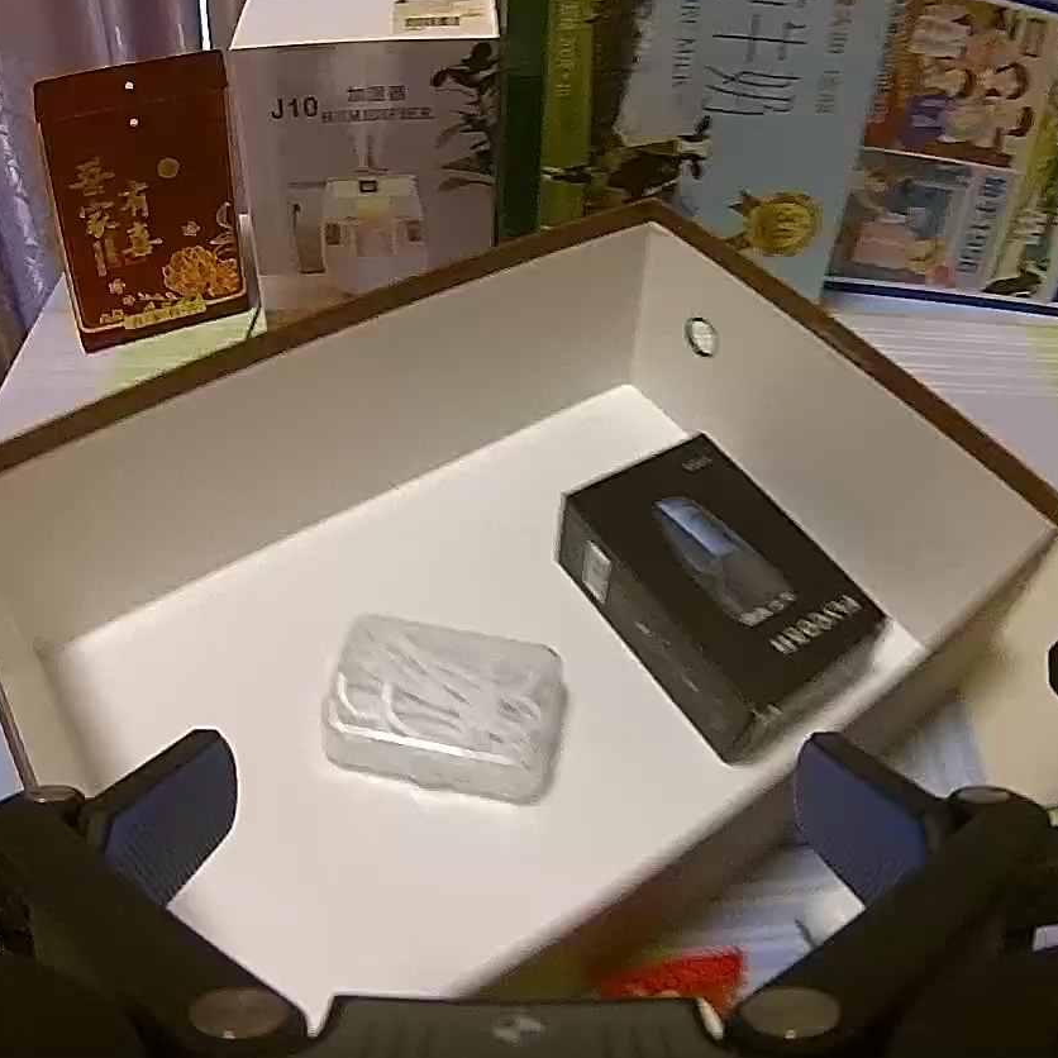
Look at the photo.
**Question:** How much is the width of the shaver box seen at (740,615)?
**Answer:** 88 mm.

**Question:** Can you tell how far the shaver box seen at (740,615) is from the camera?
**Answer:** 358 mm.

